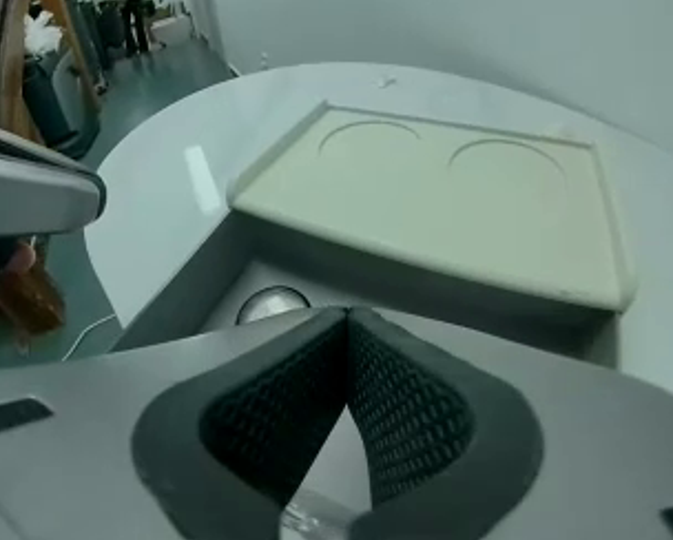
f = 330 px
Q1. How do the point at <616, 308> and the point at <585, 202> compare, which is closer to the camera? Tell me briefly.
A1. The point at <616, 308>.

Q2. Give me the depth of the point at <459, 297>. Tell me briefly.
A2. Close to 7.8 inches.

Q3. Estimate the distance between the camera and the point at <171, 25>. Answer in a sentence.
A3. It's about 118.0 inches away.

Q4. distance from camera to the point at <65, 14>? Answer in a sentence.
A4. It's about 56.8 inches away.

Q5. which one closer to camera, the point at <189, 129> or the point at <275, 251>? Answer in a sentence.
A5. The point at <275, 251> is nearer the lens.

